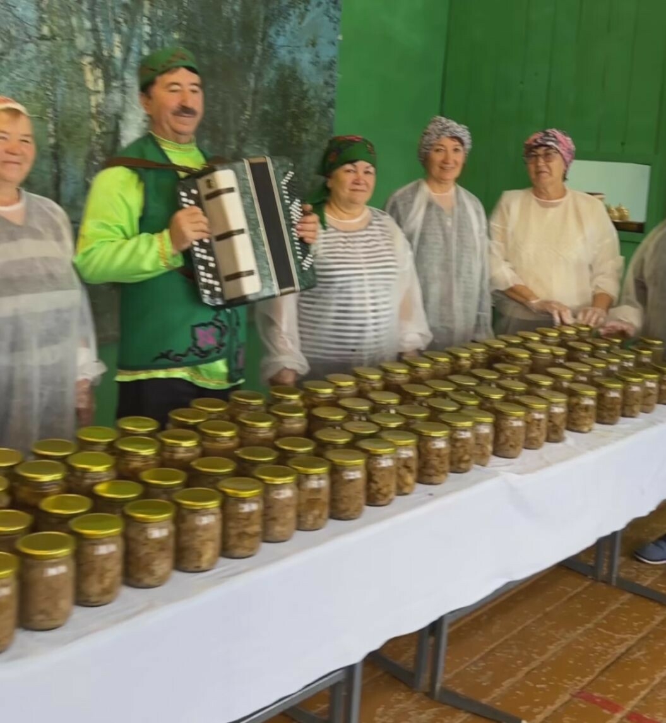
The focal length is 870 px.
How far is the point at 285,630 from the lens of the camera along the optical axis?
52.8 inches

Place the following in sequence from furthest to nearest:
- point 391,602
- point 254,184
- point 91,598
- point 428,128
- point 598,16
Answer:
1. point 598,16
2. point 428,128
3. point 254,184
4. point 391,602
5. point 91,598

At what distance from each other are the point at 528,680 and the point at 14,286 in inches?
61.0

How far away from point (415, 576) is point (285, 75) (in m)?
2.87

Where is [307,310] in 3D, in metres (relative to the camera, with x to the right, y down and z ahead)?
(-0.07, -0.14, 2.36)

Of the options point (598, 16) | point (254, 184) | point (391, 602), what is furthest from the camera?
point (598, 16)

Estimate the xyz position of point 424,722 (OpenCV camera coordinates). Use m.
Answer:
(0.21, 0.83, 2.01)

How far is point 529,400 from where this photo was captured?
6.27 ft

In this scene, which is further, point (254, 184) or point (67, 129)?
point (67, 129)

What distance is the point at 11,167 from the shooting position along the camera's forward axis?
1742 millimetres

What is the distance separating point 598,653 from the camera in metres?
2.36

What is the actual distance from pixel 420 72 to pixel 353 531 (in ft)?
12.3

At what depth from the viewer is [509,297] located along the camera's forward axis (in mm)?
2914

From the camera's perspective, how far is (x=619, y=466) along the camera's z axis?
2.03m

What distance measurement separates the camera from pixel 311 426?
1.67 metres

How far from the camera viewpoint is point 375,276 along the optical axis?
2.38m

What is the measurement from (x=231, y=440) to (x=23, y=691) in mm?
580

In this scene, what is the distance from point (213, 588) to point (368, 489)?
1.30 feet

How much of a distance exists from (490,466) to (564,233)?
1379 mm

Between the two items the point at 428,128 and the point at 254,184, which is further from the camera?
the point at 428,128

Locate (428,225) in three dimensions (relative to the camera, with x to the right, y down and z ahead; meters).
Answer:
(0.30, -0.42, 2.71)

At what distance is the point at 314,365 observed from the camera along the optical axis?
7.82 ft

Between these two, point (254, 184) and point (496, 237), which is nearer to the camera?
point (254, 184)
